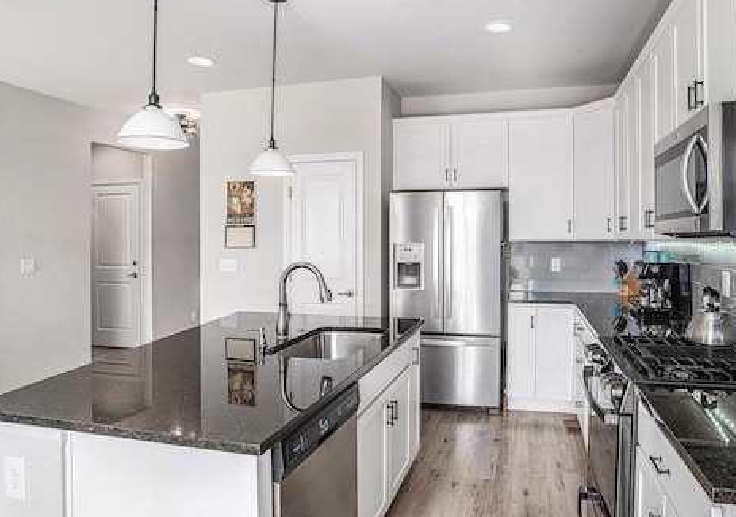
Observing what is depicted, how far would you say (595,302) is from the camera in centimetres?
372

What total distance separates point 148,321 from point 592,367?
544 centimetres

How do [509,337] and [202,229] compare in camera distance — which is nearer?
[509,337]

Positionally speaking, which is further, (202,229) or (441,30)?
(202,229)

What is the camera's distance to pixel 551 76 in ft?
13.8

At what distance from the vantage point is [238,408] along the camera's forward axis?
56.8 inches

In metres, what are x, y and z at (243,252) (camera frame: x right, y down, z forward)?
(-1.06, -0.05, 4.63)

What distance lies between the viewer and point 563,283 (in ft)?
14.5

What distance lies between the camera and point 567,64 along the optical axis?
12.8 ft

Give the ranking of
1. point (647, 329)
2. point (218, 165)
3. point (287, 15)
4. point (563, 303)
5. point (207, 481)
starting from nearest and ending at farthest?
point (207, 481)
point (647, 329)
point (287, 15)
point (563, 303)
point (218, 165)

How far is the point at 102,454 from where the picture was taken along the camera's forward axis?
142 centimetres

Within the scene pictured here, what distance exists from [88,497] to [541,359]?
10.7 ft

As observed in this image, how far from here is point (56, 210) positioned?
5.02 metres

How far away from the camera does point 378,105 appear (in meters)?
4.19

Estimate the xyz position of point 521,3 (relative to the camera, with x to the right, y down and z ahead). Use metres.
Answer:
(0.85, -1.41, 2.93)

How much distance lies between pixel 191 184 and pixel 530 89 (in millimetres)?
4289

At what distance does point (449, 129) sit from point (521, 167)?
26.0 inches

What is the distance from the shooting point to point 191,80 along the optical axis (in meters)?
4.40

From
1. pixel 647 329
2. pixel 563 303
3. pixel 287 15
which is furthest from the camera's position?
pixel 563 303

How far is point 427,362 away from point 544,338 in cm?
91

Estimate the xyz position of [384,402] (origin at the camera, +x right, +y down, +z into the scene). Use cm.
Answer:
(7, 60, 220)

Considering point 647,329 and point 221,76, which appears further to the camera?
point 221,76

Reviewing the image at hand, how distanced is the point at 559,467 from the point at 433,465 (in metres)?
0.72
